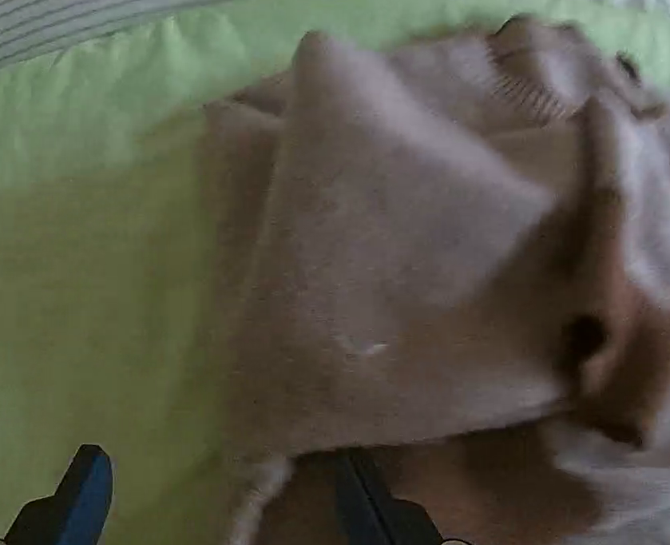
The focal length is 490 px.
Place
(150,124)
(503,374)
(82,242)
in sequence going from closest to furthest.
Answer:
1. (503,374)
2. (82,242)
3. (150,124)

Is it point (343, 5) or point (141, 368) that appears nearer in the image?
point (141, 368)

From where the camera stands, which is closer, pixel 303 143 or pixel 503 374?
pixel 503 374

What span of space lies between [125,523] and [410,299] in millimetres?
110

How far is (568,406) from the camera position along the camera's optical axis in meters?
0.125

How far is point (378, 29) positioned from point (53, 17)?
192 mm

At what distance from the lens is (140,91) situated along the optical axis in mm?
229

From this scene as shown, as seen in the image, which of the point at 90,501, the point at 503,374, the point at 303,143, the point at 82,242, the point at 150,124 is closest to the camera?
the point at 90,501

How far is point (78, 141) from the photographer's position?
213mm

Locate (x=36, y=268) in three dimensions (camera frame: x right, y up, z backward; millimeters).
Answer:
(-121, 4, -177)

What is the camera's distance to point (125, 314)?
0.167 m

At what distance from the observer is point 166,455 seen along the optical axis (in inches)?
5.61

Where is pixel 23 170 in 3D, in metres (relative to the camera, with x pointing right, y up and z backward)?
(-0.148, 0.054, -0.204)

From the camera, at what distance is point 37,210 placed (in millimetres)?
193

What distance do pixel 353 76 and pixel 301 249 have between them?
6.6 centimetres

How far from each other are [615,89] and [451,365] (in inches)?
8.62

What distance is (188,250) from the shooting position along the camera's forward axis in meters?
0.183

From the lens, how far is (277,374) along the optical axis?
120 millimetres

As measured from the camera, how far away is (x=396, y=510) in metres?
0.086

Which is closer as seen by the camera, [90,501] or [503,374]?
[90,501]

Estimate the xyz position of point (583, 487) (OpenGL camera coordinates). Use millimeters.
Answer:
(75, -57, -120)

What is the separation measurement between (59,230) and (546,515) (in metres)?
0.210

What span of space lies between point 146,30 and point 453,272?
230mm
